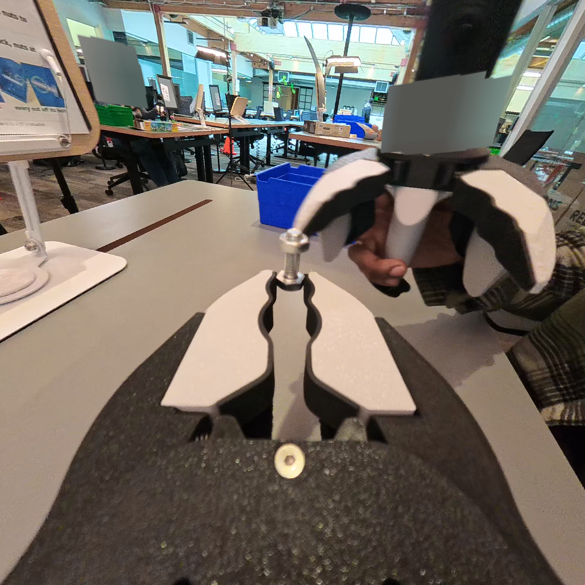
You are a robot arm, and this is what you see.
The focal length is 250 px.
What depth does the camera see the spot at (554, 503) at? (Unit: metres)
I'd say 0.178m.

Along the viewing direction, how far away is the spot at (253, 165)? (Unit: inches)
I'd say 180.7in.

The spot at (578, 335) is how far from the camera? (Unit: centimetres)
It's 23.3cm away.

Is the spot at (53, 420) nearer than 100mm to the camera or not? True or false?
false

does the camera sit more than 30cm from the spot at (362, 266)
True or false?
false

